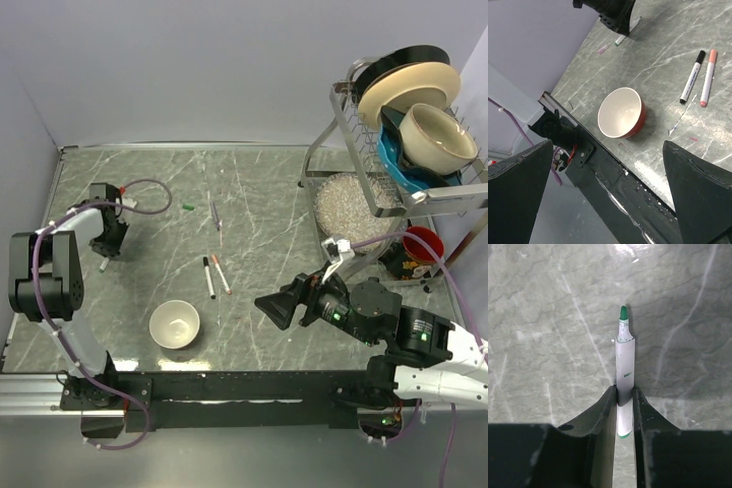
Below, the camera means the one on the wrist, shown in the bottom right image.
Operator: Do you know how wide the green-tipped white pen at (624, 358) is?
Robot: 12 mm
